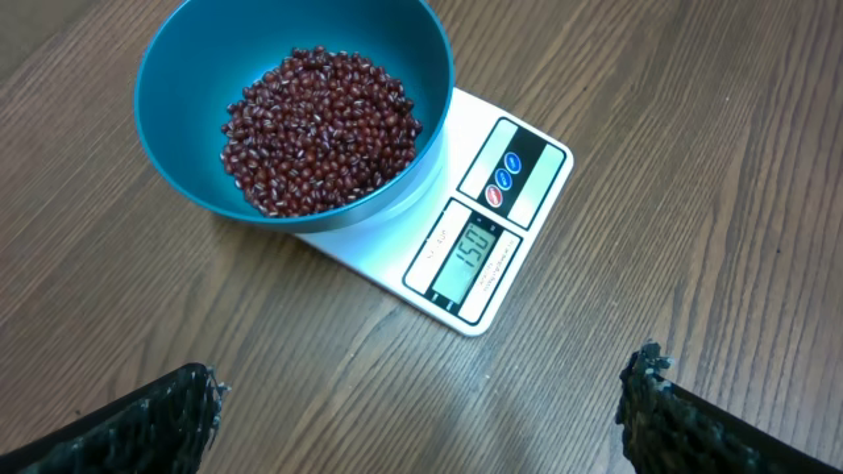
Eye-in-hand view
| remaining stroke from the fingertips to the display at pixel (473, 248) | 7 in |
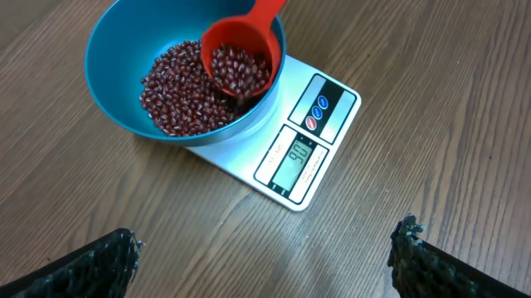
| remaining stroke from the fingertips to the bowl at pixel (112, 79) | 7 in |
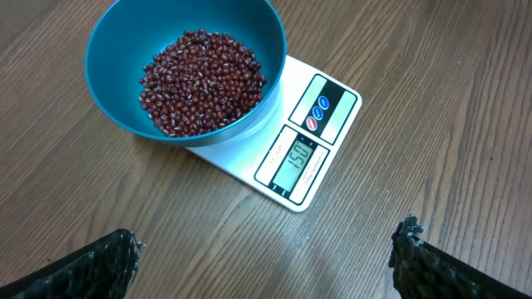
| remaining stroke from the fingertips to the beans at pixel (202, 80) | 8 in |
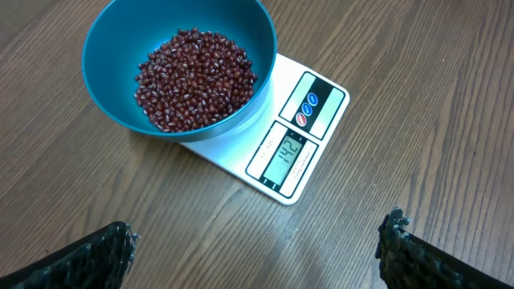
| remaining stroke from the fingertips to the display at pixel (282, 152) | 7 in |
